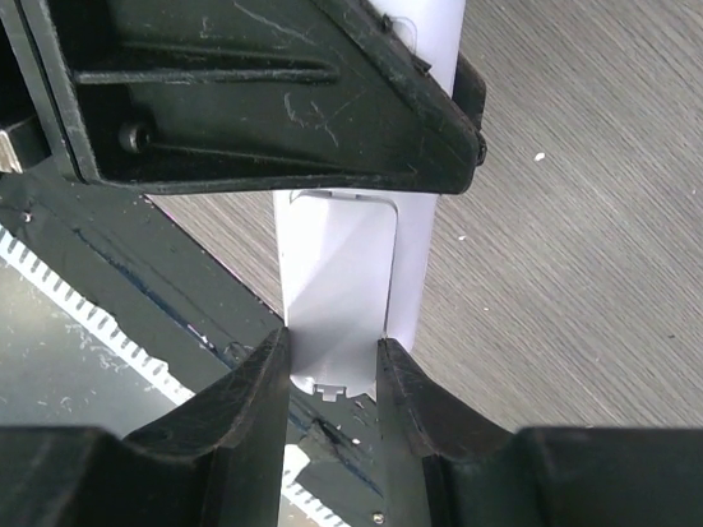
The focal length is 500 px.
### Please report how much more distance separates the camera from the spot at (33,266) than from the flat white panel near (340,286). Report lengths in mm.
Approx. 234 mm

### Estimate how far from the lens the spot at (232,149) is. Report lengths in mm.
Approx. 111 mm

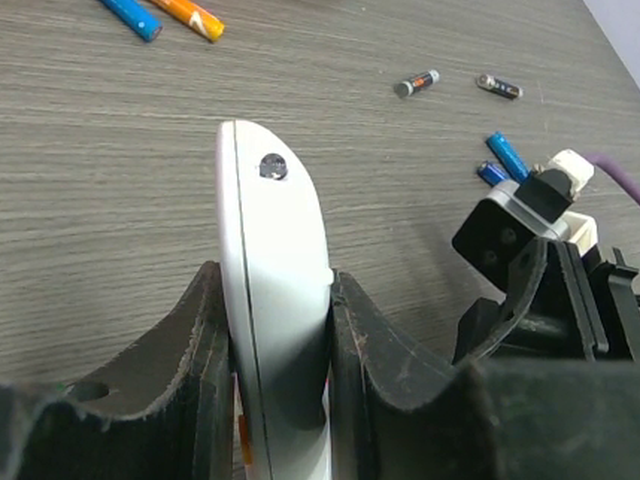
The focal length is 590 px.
### Estimate how far from the lens the spot at (531,194) is. Report lengths in mm.
Approx. 270 mm

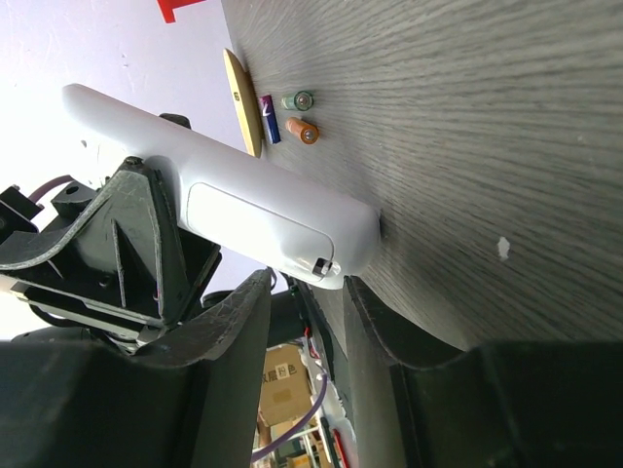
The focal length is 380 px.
### Estimate how far from the lens the battery cover near (255,219) is. Report lengths in mm.
Approx. 145 mm

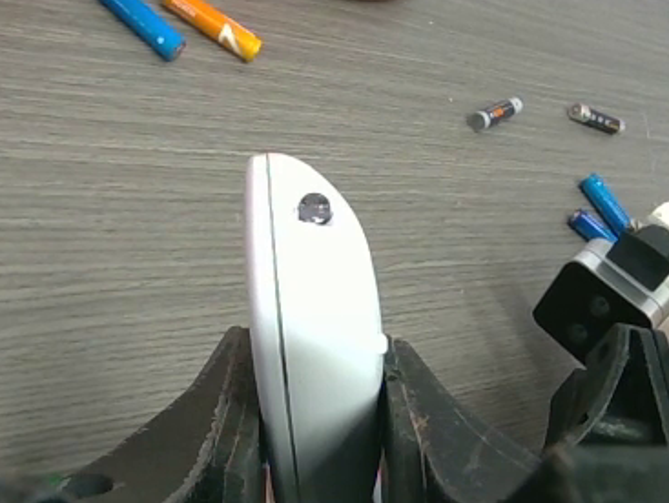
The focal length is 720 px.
### Estimate how far from the lens the spot at (175,452) is. Report lengths in mm.
Approx. 87 mm

